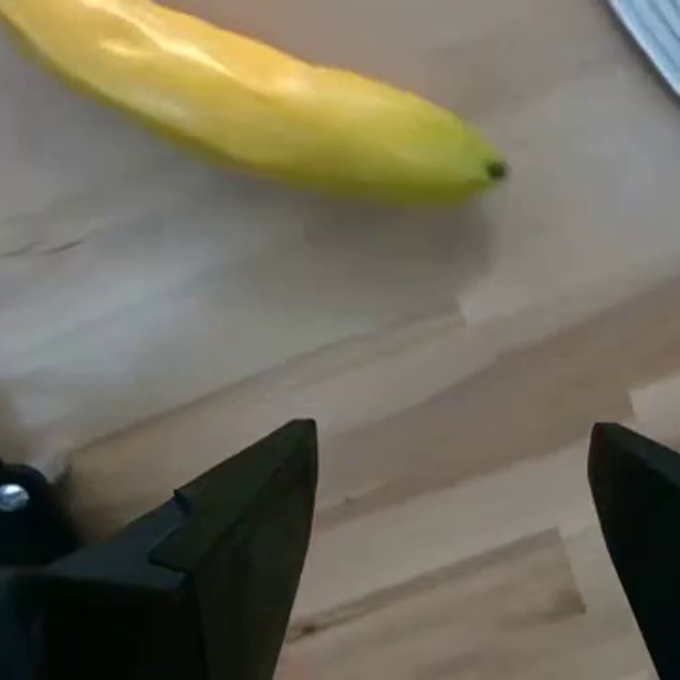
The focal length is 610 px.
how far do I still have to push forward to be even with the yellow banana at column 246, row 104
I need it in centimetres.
7.6 centimetres

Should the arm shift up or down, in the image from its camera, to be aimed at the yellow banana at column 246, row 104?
up

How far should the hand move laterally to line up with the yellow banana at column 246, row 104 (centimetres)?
left by 5.4 centimetres

